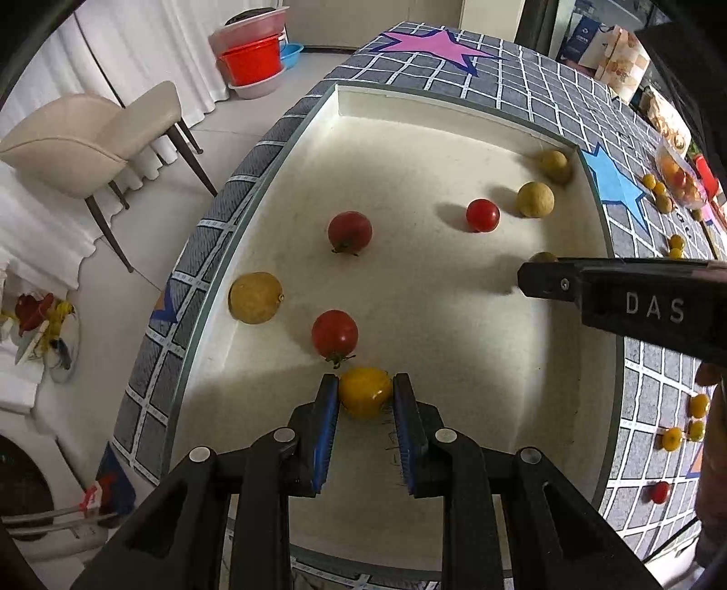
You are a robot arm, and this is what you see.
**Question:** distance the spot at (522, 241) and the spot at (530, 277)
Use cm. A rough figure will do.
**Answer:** about 4 centimeters

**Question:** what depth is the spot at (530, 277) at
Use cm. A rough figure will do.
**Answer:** about 13 centimeters

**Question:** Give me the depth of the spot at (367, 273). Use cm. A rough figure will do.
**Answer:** about 15 centimeters

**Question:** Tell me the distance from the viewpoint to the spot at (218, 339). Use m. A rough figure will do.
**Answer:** about 0.12 meters

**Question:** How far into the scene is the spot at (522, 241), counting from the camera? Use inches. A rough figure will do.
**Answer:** about 6 inches

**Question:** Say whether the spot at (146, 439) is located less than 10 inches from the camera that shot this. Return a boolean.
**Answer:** true

